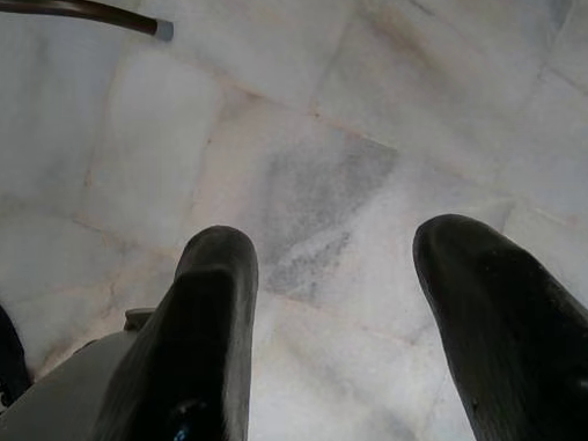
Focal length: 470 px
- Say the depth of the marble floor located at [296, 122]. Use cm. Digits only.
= 64
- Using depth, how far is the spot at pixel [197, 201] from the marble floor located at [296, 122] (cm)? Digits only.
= 18
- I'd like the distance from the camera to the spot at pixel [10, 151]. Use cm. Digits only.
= 62
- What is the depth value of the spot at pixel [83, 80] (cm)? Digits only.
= 63
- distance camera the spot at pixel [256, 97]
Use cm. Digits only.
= 64
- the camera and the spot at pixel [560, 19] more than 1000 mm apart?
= no
